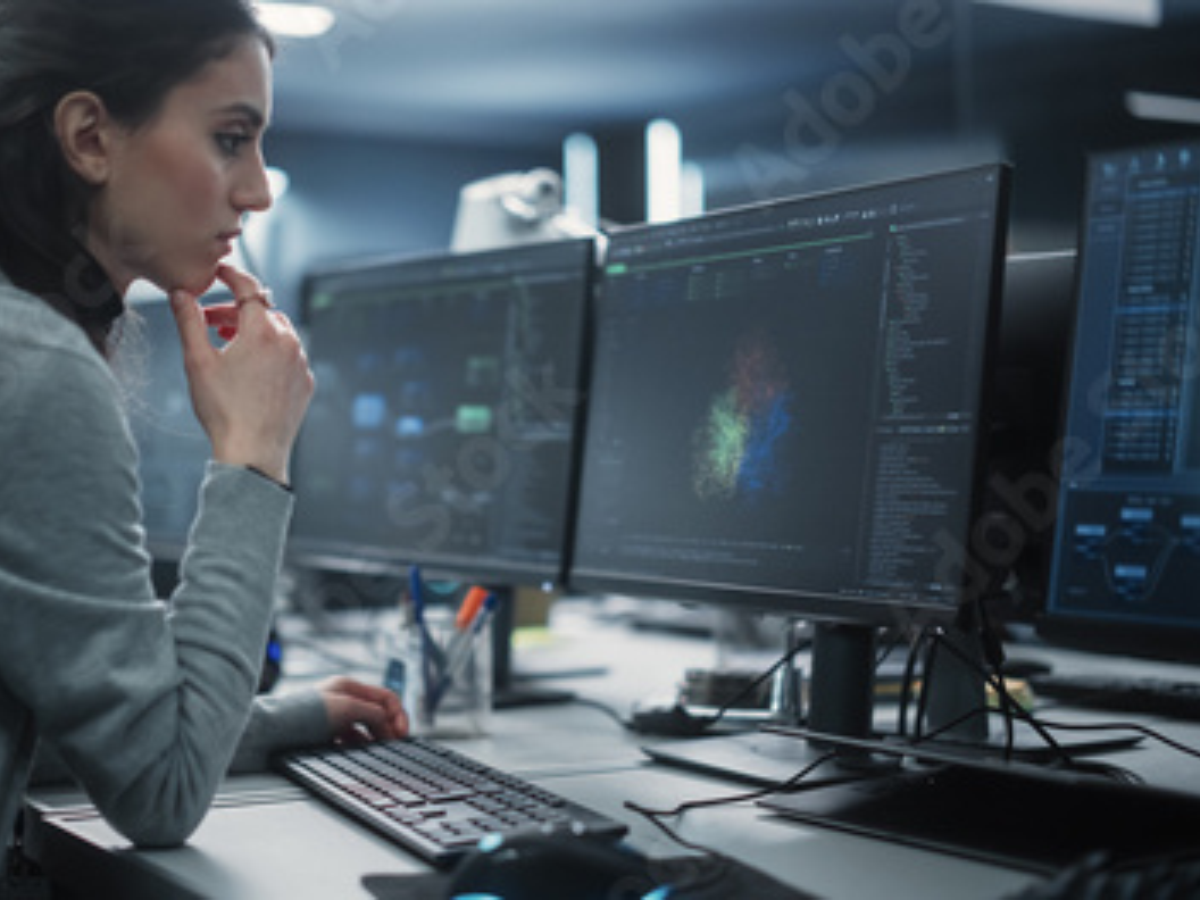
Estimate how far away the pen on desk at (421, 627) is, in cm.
150.0
